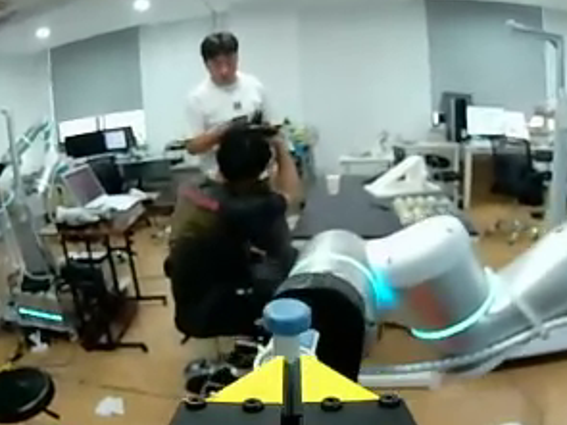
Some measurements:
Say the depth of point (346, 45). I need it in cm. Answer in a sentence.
From the lens, point (346, 45) is about 462.2 cm away.
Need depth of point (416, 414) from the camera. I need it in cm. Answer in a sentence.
From the lens, point (416, 414) is about 150.0 cm away.
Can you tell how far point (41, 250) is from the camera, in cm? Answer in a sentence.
Point (41, 250) lies at roughly 230.2 cm from the camera.
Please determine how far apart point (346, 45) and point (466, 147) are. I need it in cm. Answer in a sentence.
The real-world distance between point (346, 45) and point (466, 147) is approximately 186.6 cm.
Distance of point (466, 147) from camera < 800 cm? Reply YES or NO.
YES
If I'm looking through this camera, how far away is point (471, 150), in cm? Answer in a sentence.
Along the camera's viewing axis, point (471, 150) is 418.9 cm out.
